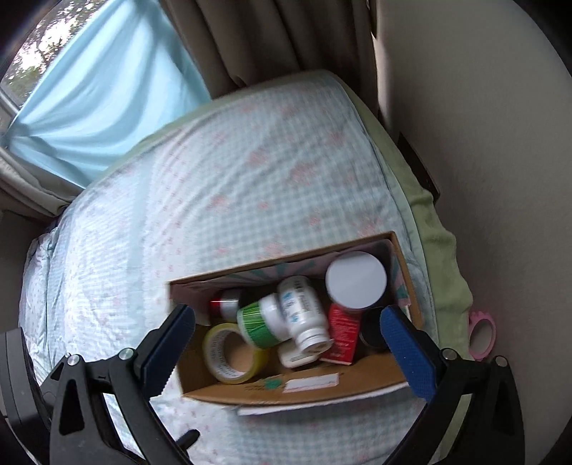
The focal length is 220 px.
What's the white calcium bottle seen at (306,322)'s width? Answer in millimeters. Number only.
45
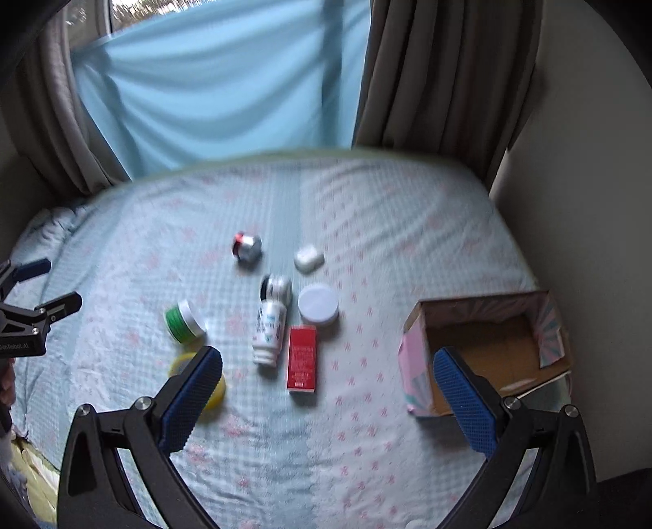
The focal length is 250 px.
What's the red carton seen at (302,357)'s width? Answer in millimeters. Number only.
43
